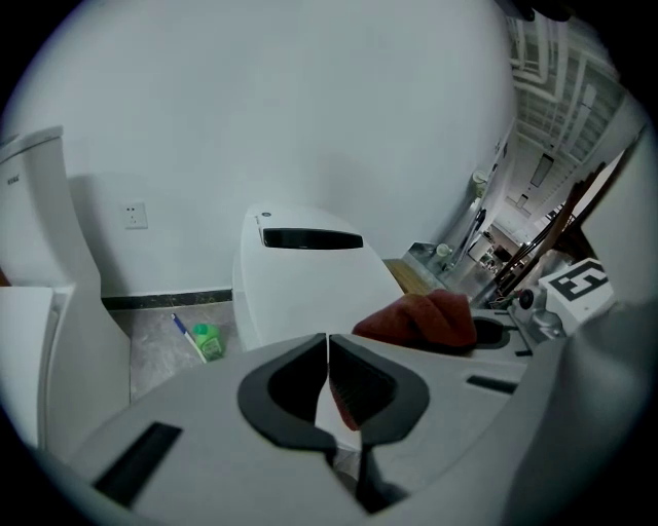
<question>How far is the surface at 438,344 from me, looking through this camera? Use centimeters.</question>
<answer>The depth is 9.0 cm.</answer>
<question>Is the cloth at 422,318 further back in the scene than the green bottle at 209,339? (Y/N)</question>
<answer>N</answer>
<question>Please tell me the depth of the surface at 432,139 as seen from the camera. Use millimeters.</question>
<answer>Around 571 mm.</answer>
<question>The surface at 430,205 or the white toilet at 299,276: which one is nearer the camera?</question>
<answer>The white toilet at 299,276 is the nearer one.</answer>
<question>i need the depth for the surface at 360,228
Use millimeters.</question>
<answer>The surface at 360,228 sits about 777 mm away.</answer>
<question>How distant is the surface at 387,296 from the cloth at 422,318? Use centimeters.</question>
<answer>Close to 29.6 cm.</answer>
